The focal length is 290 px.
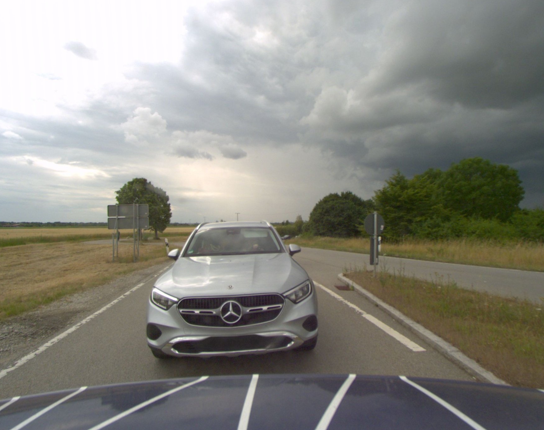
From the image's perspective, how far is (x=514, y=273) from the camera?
10.4 meters

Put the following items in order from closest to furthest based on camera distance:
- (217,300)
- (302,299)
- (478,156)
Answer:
(217,300) → (302,299) → (478,156)

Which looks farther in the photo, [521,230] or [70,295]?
[521,230]

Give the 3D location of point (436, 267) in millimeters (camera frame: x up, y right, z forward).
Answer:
(-2171, 6668, 12013)

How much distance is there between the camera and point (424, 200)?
2666 cm

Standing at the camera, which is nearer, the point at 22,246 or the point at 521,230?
the point at 521,230

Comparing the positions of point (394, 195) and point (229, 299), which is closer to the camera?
point (229, 299)

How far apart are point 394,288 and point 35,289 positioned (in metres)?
10.2

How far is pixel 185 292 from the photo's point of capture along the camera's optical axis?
2.80m

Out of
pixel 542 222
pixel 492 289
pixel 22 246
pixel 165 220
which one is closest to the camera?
pixel 492 289

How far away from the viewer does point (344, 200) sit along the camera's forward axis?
43.2 m

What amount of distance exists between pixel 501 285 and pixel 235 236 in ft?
25.9

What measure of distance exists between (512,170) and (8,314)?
3321cm

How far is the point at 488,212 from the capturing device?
2575 centimetres

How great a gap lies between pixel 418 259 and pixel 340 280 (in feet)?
26.6

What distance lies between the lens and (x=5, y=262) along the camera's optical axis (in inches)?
560

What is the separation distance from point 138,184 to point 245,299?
126 ft

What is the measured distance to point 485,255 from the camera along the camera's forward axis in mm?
14640

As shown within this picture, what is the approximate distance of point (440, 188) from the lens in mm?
29447

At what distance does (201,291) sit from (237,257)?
3169mm

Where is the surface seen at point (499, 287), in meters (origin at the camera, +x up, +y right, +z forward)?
(-1.93, 5.96, 7.81)

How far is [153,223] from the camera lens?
127ft

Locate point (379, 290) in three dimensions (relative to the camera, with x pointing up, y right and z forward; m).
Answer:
(-1.64, 2.28, 6.20)
